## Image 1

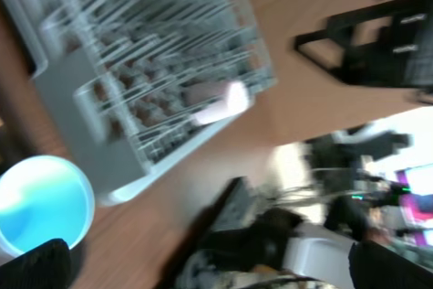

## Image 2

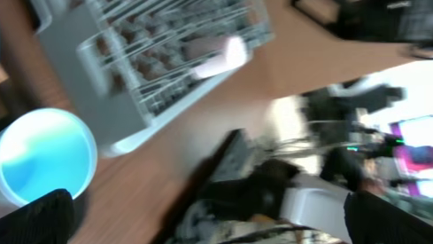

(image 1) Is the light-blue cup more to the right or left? left
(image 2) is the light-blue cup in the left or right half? left
